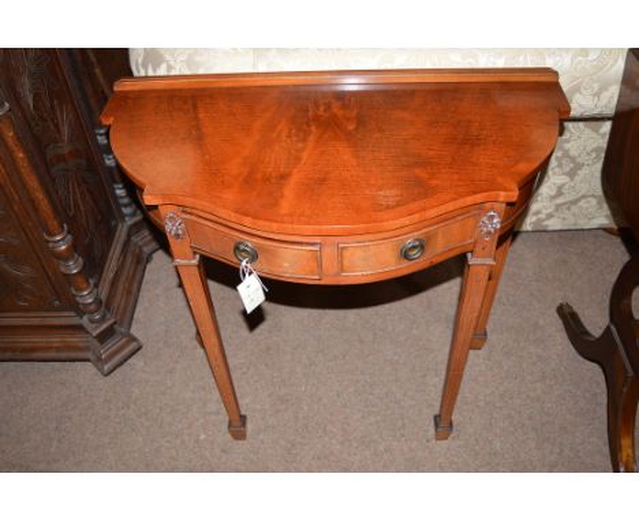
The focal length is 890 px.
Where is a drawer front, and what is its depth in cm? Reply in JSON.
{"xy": [406, 248], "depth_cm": 171.3}
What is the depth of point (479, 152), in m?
1.759
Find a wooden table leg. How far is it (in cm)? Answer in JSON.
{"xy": [205, 320], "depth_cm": 195.6}
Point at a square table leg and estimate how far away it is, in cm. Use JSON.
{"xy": [470, 314], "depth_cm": 191.4}
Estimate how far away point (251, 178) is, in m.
1.728
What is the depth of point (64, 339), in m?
2.437
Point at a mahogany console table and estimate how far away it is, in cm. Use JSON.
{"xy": [340, 179], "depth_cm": 171.7}
